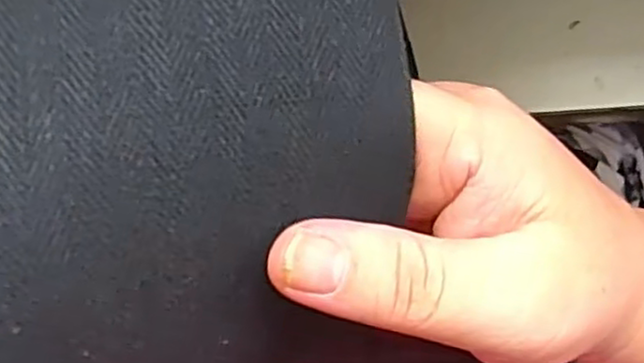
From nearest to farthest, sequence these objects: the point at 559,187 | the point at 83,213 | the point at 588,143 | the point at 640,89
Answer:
the point at 83,213
the point at 559,187
the point at 640,89
the point at 588,143

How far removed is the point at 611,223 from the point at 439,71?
190 millimetres

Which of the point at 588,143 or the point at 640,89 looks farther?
the point at 588,143

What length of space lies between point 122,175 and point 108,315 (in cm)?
2.7

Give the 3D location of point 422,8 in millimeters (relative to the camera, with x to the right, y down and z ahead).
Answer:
(49, -83, 347)

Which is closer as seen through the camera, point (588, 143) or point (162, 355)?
point (162, 355)

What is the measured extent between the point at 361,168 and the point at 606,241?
63 mm

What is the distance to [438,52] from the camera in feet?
1.14

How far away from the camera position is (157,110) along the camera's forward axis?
142 millimetres

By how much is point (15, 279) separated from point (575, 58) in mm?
274

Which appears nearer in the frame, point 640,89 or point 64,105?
point 64,105

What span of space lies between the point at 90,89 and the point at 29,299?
38 millimetres

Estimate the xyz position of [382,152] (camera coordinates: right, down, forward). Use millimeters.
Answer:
(13, -6, 155)

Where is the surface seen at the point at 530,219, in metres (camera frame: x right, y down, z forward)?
(0.048, 0.009, 0.161)

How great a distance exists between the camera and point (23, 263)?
13.9 cm

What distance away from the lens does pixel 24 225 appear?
0.14 m

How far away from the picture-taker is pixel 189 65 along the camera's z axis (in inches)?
5.66

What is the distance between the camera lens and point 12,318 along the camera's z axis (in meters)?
0.14

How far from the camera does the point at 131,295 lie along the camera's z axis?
0.482 feet

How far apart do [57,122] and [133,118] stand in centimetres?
1.2

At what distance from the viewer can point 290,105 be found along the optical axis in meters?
0.15

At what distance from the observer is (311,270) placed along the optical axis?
0.482ft

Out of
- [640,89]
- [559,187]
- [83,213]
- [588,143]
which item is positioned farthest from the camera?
[588,143]
